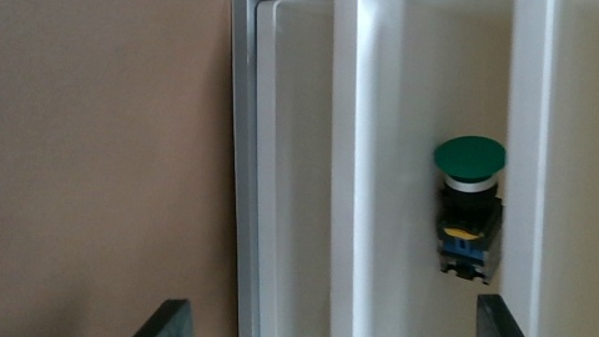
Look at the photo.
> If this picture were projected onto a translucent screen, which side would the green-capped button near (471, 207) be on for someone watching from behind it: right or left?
left
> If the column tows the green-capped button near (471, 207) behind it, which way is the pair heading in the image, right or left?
left
